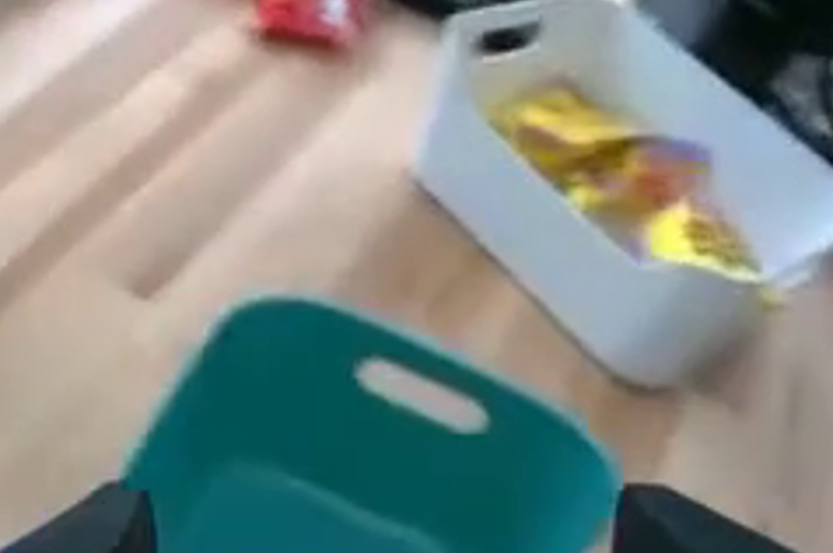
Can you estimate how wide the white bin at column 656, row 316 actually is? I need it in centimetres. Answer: 20.3
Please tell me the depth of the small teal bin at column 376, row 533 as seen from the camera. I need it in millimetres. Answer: 425
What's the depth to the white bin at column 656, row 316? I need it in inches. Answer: 19.5
